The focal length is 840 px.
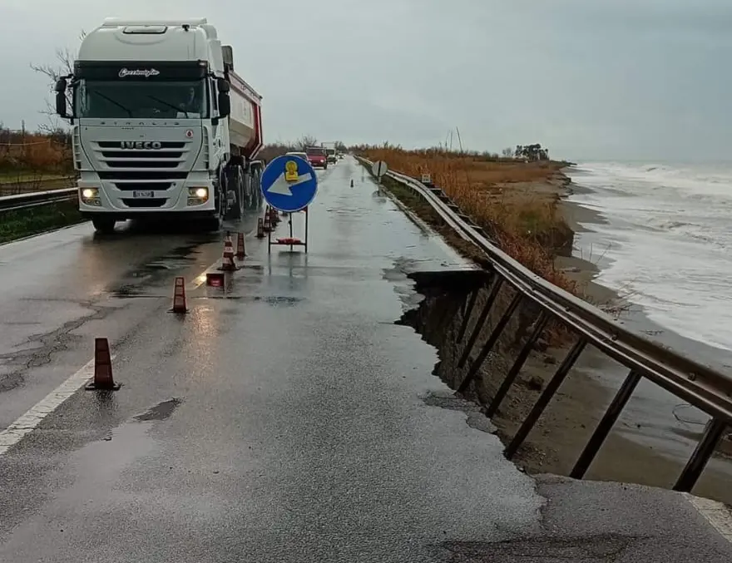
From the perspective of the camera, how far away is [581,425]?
8023 mm

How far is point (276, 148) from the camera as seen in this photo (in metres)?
74.2

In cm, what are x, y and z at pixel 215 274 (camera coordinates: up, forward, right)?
(10, 1096, -198)

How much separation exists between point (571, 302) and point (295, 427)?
2571 mm

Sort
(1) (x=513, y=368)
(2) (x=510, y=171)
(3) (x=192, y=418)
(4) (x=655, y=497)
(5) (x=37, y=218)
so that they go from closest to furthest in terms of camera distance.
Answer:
(4) (x=655, y=497) < (3) (x=192, y=418) < (1) (x=513, y=368) < (5) (x=37, y=218) < (2) (x=510, y=171)

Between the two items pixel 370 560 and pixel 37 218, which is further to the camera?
pixel 37 218

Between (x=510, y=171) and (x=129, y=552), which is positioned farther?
(x=510, y=171)

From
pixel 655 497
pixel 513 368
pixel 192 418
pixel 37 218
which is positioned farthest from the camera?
pixel 37 218

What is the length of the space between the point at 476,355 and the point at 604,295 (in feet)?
23.5

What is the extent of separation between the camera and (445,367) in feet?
26.6

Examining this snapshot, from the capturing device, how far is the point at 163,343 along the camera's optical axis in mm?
7535

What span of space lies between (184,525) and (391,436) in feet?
5.43

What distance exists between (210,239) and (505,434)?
11561 millimetres

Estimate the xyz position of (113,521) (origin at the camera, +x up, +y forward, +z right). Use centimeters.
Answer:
(-112, 391, -118)

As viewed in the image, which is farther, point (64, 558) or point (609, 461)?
point (609, 461)

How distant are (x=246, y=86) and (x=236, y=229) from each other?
688 cm

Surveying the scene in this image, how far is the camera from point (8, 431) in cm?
514

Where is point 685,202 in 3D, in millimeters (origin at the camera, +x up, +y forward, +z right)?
(4747, 50219, 19164)

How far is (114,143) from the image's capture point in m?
15.8

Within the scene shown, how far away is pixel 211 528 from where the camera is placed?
3.84 metres

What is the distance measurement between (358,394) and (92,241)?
11.1 metres

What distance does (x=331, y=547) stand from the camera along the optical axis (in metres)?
3.67

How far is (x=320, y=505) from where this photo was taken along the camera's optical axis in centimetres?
412
